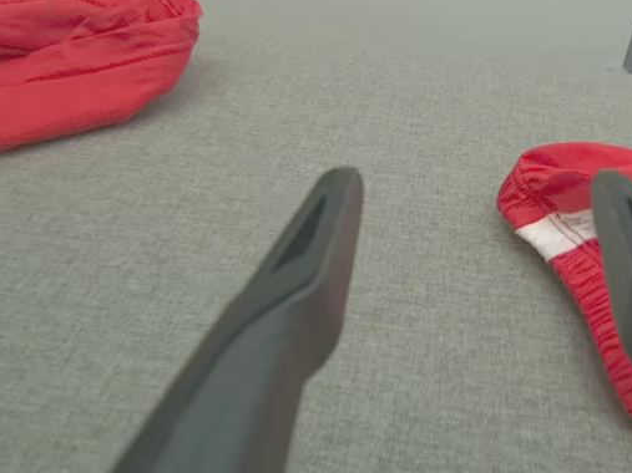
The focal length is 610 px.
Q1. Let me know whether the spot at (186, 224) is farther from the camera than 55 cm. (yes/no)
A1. no

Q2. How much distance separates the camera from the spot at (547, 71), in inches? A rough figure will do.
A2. Around 15 in.

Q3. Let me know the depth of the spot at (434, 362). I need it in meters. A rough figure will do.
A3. Depth: 0.21 m.

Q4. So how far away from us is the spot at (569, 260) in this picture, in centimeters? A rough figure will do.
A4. About 21 cm.

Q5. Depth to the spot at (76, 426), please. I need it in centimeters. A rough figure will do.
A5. Around 21 cm.

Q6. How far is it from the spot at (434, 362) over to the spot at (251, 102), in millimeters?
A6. About 187 mm apart.

